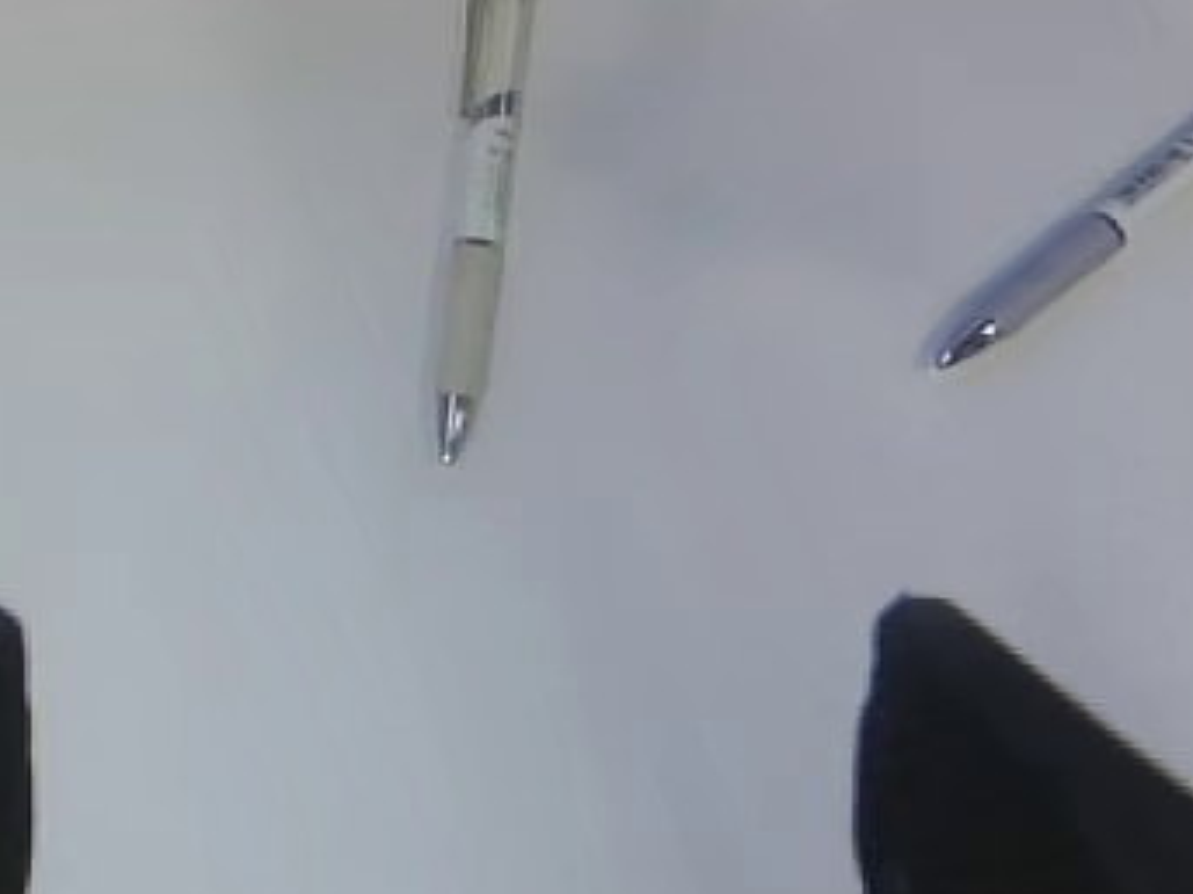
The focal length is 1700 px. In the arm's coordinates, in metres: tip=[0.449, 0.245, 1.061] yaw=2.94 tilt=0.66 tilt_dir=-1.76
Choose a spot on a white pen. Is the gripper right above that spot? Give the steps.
White pen: pixel (481, 175)
Going straight down, the gripper lands at: (435, 767)
Offset right in the image ≈ 0.011 m
Offset up in the image ≈ 0.140 m
Image right, in the arm's axes = (cos(yaw), sin(yaw)) = (cos(2.94), sin(2.94)) = (-0.980, 0.200)
Image up, in the arm's axes = (-sin(yaw), cos(yaw)) = (-0.200, -0.980)
Move = offset right × image right + offset up × image up = 0.011 × (-0.980, 0.200) + 0.140 × (-0.200, -0.980) = (-0.039, -0.135) m
Goal = tip + move = (0.449, 0.245) + (-0.039, -0.135) = (0.410, 0.110) m
Length of the move = √((-0.039)² + (-0.135)²) = 0.141 m
Lined up (within 0.02 m)? 0.141 ≥ 0.02, so no
